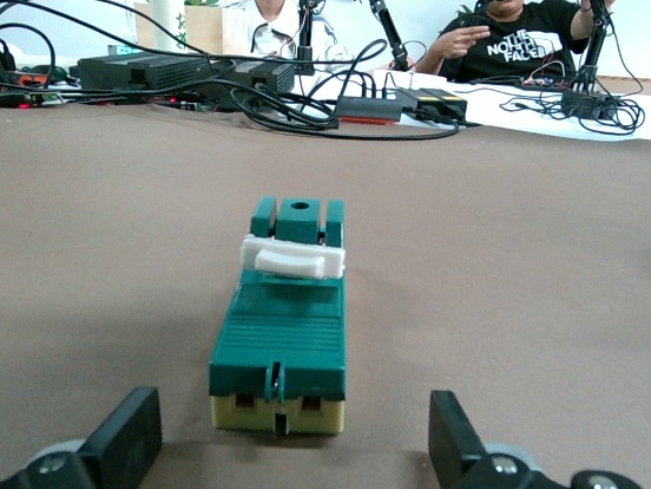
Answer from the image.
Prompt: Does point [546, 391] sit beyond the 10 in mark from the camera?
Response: Nope.

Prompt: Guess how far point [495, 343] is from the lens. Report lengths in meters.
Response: 0.202

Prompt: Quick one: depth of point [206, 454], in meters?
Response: 0.145

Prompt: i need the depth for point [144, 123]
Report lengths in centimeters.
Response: 56.1

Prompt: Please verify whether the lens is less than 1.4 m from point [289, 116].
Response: Yep.

